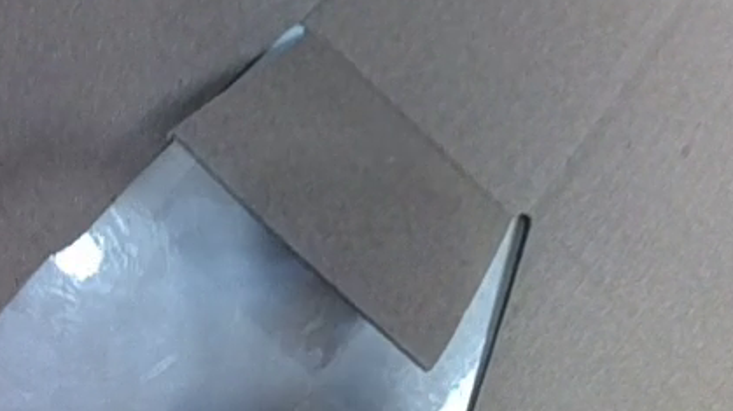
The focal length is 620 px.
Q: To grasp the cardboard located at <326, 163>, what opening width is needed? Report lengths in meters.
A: ~0.034 meters
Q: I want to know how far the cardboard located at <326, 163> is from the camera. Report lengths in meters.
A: ~0.116 meters
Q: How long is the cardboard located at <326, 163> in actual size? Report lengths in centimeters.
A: ~6.1 centimeters
